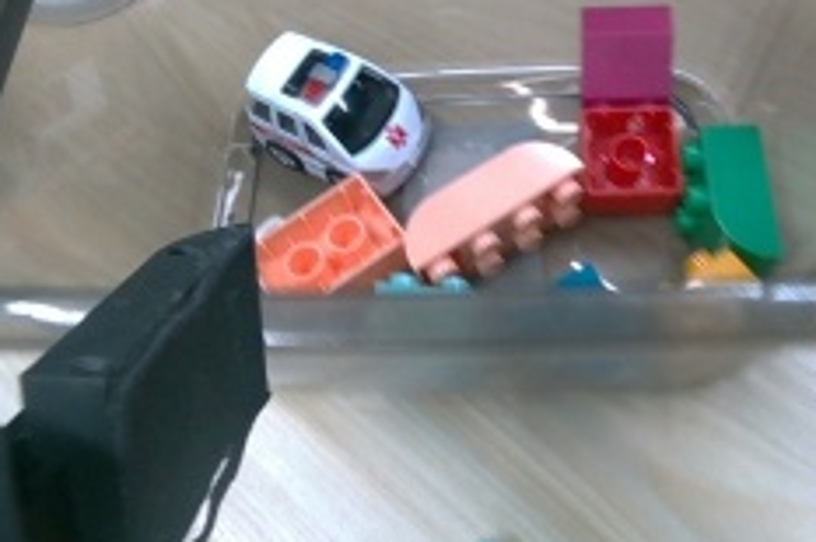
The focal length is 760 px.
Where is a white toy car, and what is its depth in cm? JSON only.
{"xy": [337, 124], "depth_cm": 26.1}
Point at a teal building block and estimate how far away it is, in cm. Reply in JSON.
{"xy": [726, 211], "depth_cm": 23.6}
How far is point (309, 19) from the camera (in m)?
0.328
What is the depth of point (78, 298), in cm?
13.7
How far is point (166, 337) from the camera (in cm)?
7.2
